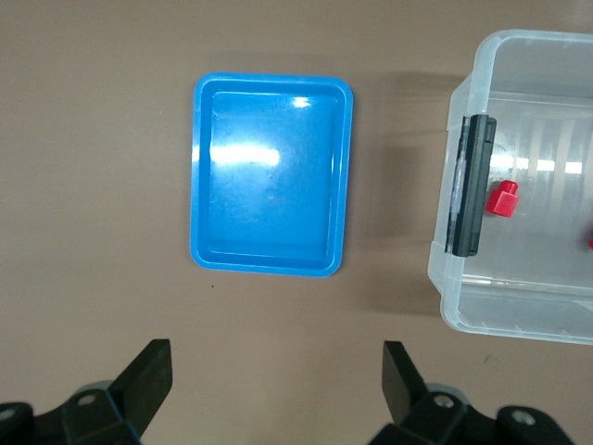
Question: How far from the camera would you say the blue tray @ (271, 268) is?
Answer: 62.6 centimeters

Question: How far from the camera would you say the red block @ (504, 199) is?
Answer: 57.8 centimeters

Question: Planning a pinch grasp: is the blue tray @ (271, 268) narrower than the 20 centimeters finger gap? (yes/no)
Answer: no

